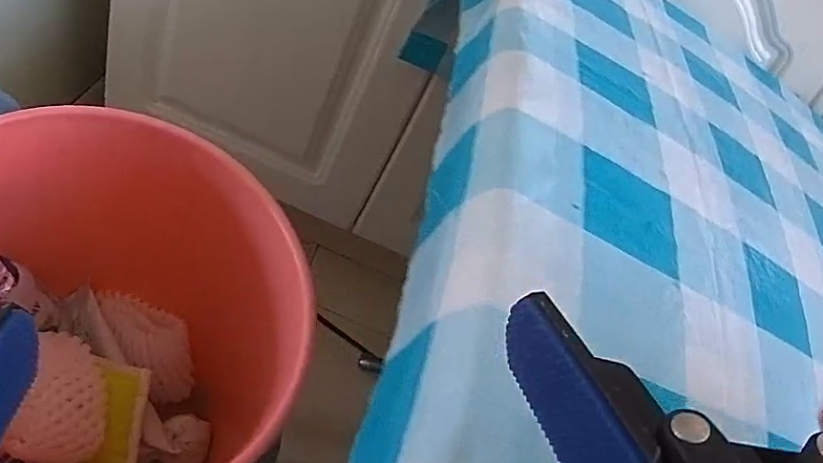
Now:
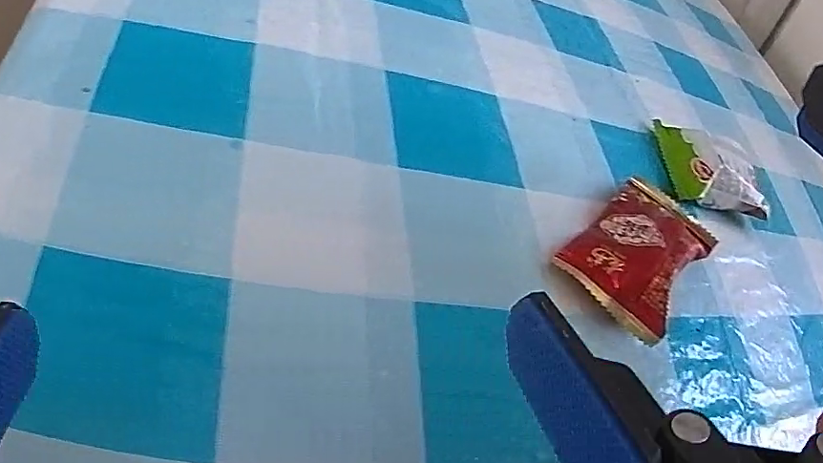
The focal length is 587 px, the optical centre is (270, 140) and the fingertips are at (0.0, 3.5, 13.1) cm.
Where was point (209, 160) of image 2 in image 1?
[664, 295]
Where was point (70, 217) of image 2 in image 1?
[590, 322]
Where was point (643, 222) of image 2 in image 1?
out of view
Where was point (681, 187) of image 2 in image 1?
out of view
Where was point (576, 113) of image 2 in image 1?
out of view
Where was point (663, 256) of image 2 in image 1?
out of view
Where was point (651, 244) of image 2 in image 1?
out of view
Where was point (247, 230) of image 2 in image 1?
[691, 360]
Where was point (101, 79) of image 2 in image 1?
[584, 200]
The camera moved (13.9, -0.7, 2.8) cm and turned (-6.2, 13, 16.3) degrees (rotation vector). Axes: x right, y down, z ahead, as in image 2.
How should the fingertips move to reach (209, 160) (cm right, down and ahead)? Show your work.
In image 1: (664, 295)
Lens distortion: too large to triangulate
Estimated depth ≈ 19.7 cm
Right of the camera = (x - centre x) × depth / focal length = (209 - 270) × 19.7 / 587 = -2.0 cm
Down from the camera = (y - centre y) × depth / focal length = (160 - 140) × 19.7 / 587 = 0.7 cm
Offset = (right, down, depth) - fingertips = (-2.0, 0.7, 19.7) - (0.0, 3.5, 13.1) = (-2.0, -2.8, 6.6) cm
Between the fingers? no
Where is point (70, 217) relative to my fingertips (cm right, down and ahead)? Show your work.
In image 1: (590, 322)
Lens distortion: too large to triangulate
Estimated depth ≈ 17.0 cm
Right of the camera ≈ -6.1 cm
Down from the camera ≈ 2.3 cm
Offset = (right, down, depth) - fingertips = (-6.1, 2.3, 17.0) - (0.0, 3.5, 13.1) = (-6.1, -1.2, 3.9) cm
Between the fingers? no
